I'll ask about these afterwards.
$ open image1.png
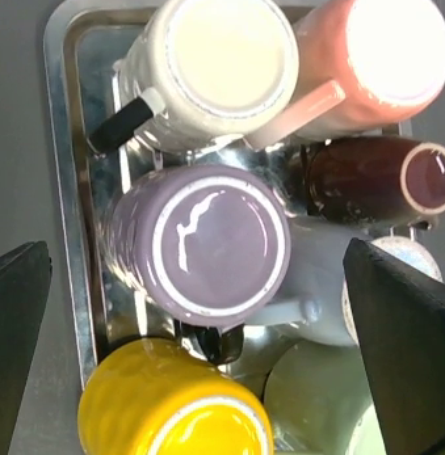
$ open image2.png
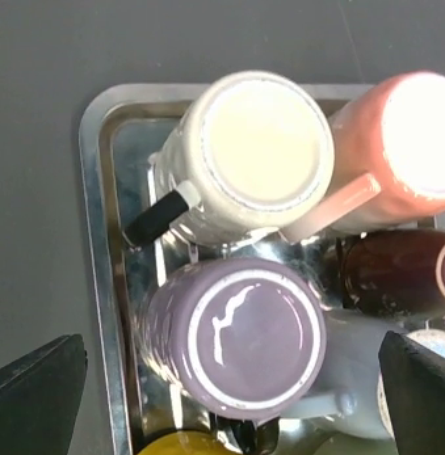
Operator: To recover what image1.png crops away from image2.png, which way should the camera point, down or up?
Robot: up
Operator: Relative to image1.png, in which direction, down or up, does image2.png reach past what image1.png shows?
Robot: up
